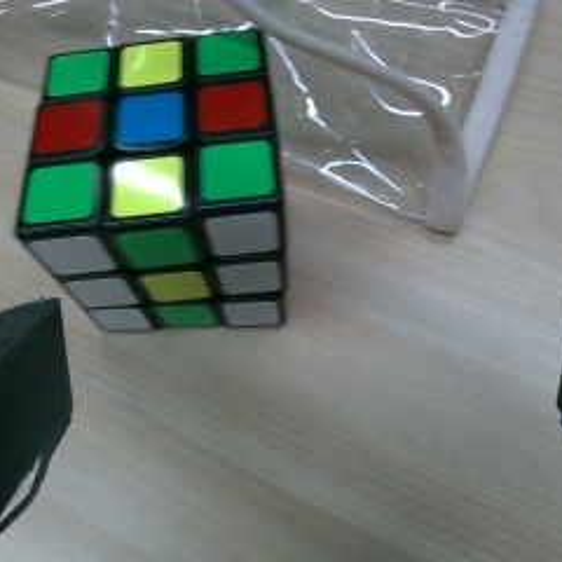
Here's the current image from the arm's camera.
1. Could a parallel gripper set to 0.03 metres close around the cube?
nope
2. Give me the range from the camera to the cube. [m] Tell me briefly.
Roughly 0.106 metres from the viewpoint.
